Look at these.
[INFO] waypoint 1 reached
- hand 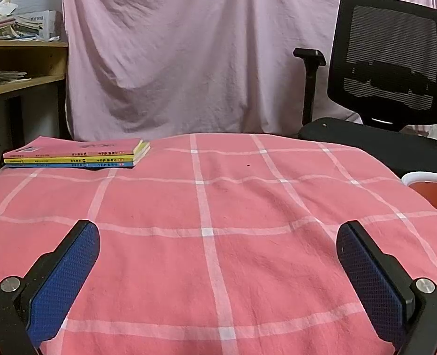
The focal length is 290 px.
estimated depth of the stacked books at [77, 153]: 365 millimetres.
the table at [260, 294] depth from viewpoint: 192 millimetres.
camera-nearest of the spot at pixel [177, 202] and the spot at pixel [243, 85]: The spot at pixel [177, 202].
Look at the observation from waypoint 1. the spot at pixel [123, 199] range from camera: 286 millimetres.
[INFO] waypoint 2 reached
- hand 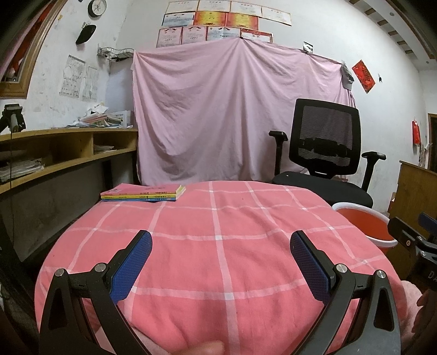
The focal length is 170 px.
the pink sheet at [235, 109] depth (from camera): 1104 millimetres.
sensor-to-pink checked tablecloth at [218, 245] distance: 229 millimetres.
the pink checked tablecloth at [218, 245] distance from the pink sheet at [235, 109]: 1079 millimetres.
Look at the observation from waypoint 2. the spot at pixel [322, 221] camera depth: 282 millimetres.
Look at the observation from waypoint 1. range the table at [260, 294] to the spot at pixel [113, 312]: 100 millimetres.
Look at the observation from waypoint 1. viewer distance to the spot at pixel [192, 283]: 197 millimetres.
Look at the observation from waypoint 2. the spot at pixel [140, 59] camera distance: 930 millimetres.
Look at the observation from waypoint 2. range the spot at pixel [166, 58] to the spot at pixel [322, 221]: 1370 millimetres.
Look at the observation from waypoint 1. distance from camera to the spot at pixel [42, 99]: 1115 millimetres.
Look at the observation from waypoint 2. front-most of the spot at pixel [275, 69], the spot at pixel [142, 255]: The spot at pixel [142, 255].
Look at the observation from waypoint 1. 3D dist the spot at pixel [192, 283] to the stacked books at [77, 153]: 266 millimetres.
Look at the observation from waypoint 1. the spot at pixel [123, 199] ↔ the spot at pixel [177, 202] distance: 56 millimetres.
